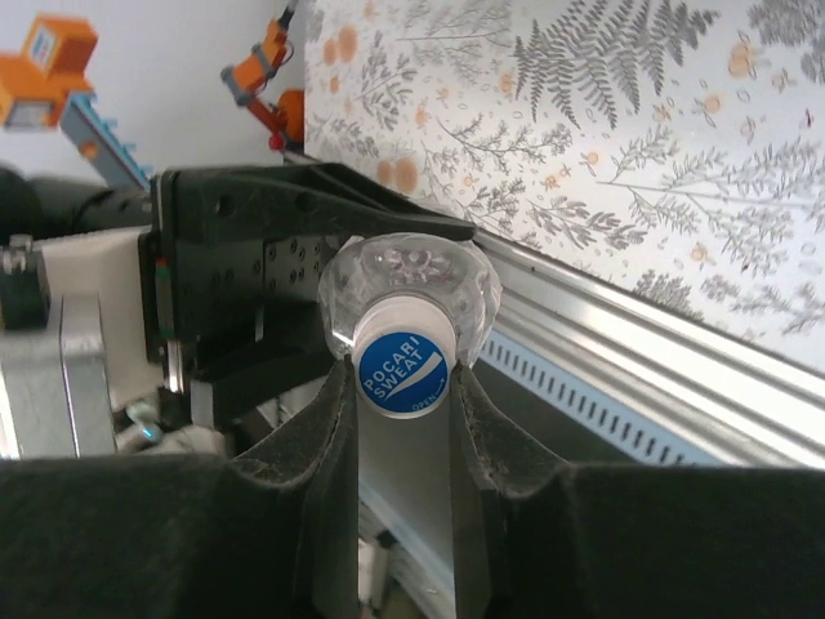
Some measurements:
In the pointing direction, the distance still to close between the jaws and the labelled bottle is 1.7 centimetres.
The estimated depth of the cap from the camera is 14.0 centimetres.
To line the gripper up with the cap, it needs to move 0.1 centimetres left.
